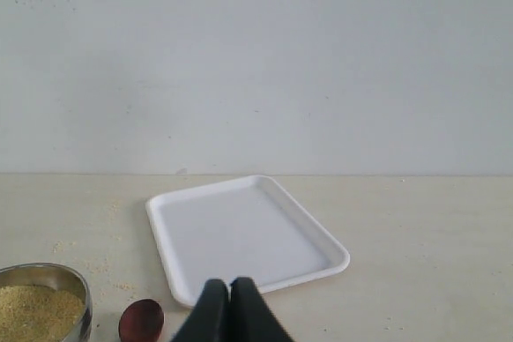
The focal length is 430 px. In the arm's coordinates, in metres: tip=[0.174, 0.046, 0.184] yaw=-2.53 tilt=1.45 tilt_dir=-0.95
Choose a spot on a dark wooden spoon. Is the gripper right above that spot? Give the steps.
Dark wooden spoon: at (140, 325)
Where the gripper would land: below the picture
Error right in the picture ≈ -0.100 m
Error up in the picture ≈ 0.208 m
Picture right, in the arm's axes = (cos(yaw), sin(yaw)) = (cos(-2.53), sin(-2.53)) = (-0.819, -0.574)
Picture up, in the arm's axes = (-sin(yaw), cos(yaw)) = (0.574, -0.819)
Move = error right · picture right + error up · picture up = -0.100 · (-0.819, -0.574) + 0.208 · (0.574, -0.819) = (0.201, -0.113) m
Target = tip + move = (0.174, 0.046) + (0.201, -0.113) = (0.375, -0.067) m
Length of the move = √(0.201² + (-0.113)²) = 0.231 m
Lined up (within 0.02 m)? 0.231 ≥ 0.02, so no
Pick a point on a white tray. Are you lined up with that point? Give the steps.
White tray: at (242, 226)
Where the gripper would land: below the picture
Error right in the picture ≈ 0.000 m
Error up in the picture ≈ 0.386 m
Picture right, in the arm's axes = (cos(yaw), sin(yaw)) = (cos(-2.53), sin(-2.53)) = (-0.819, -0.574)
Picture up, in the arm's axes = (-sin(yaw), cos(yaw)) = (0.574, -0.819)
Move = error right · picture right + error up · picture up = 0.000 · (-0.819, -0.574) + 0.386 · (0.574, -0.819) = (0.222, -0.316) m
Target = tip + move = (0.174, 0.046) + (0.222, -0.316) = (0.396, -0.270) m
Length of the move = √(0.222² + (-0.316)²) = 0.386 m
Lined up (within 0.02 m)? 0.386 ≥ 0.02, so no
